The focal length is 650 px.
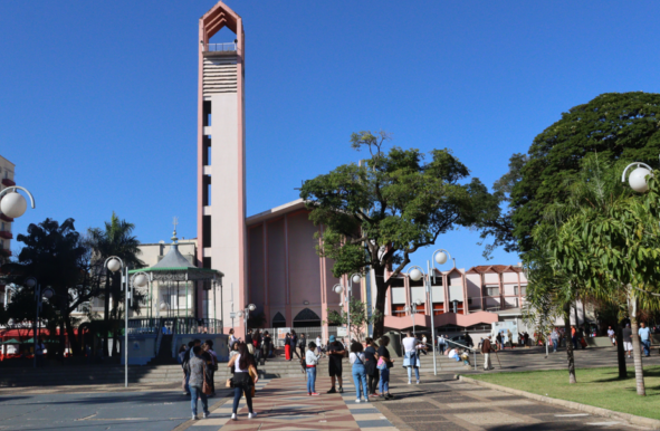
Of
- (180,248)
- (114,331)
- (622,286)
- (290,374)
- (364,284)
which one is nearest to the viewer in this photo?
(622,286)

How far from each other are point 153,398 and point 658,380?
517 inches

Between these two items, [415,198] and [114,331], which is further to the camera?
[114,331]

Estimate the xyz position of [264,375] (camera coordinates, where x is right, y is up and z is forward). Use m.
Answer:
(-2.60, -6.31, 25.78)

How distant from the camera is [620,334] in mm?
16820

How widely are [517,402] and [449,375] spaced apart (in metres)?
10.2

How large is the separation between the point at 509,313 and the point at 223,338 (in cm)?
3147

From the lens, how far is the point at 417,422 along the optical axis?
36.5 feet

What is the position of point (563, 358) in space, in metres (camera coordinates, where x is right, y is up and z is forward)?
(11.14, -6.84, 31.44)

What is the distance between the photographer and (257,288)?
168 ft

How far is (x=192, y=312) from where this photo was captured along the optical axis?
40.6 m

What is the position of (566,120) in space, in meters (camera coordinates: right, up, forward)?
(13.30, 5.37, 36.56)

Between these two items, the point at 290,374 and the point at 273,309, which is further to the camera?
the point at 273,309

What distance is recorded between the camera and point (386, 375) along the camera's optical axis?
15396mm

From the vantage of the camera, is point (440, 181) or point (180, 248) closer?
point (440, 181)

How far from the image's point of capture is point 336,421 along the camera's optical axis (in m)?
11.4

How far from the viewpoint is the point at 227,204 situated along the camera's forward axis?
151 ft

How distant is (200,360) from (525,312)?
31.6ft

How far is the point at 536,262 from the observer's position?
57.7 feet

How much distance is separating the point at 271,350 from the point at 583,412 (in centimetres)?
2662

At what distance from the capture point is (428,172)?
3481cm

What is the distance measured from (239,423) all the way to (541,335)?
10107 millimetres

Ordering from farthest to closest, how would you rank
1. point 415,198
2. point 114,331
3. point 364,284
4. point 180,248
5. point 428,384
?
point 180,248, point 364,284, point 114,331, point 415,198, point 428,384
